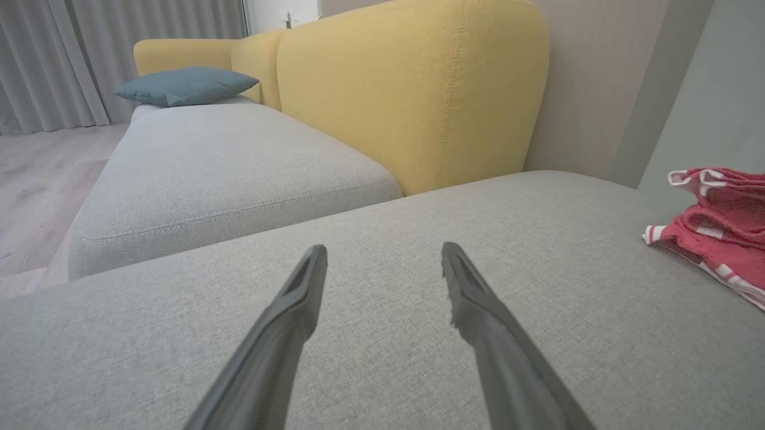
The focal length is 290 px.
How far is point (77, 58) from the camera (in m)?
2.32
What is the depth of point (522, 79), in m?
0.58
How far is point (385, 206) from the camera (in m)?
0.38
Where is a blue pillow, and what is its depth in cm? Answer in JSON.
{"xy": [192, 85], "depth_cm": 127.0}
